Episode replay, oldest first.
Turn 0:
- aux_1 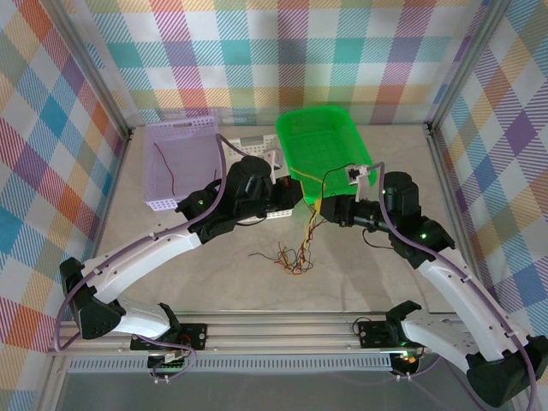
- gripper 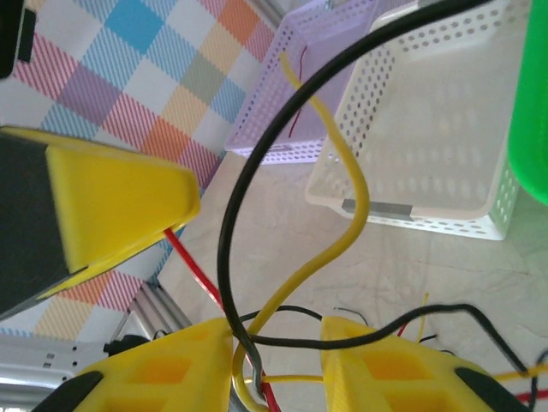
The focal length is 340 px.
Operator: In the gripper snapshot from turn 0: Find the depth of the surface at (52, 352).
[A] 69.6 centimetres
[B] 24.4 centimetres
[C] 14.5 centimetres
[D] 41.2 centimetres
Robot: D
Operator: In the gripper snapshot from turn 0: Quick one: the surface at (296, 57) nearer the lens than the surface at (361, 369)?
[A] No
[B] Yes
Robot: A
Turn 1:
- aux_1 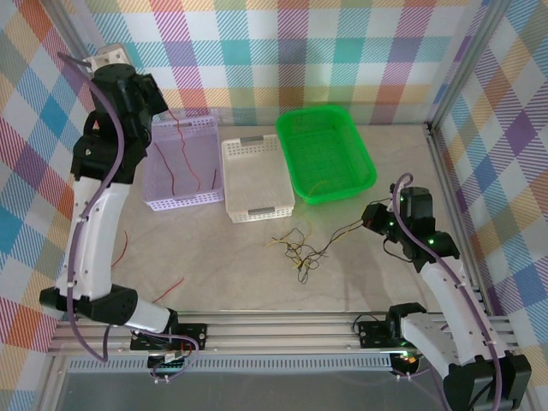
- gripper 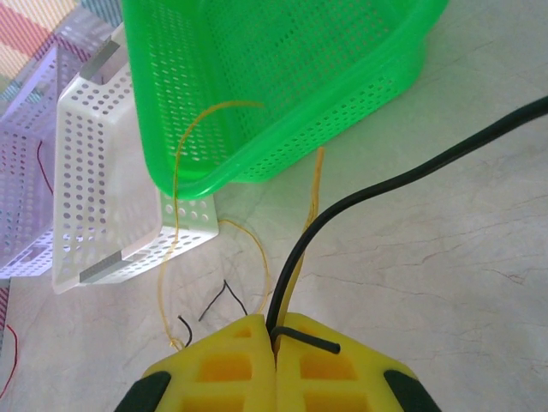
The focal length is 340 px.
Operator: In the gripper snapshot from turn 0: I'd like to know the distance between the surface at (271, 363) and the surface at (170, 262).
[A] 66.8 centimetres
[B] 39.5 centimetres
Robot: B
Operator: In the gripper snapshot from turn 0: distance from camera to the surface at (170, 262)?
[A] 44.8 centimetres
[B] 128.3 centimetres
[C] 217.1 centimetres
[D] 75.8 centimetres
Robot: D
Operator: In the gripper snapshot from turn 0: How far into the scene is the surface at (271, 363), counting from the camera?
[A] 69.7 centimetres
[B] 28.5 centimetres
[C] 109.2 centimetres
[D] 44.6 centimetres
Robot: D
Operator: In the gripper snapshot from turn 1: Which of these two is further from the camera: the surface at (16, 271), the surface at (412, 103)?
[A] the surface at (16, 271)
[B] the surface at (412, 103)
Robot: A
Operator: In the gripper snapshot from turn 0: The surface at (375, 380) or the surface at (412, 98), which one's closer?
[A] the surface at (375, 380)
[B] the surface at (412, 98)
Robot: A
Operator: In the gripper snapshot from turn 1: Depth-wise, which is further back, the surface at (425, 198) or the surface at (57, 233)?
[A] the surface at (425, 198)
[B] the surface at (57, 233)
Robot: B
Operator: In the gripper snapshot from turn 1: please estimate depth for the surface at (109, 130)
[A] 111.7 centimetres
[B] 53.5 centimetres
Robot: B
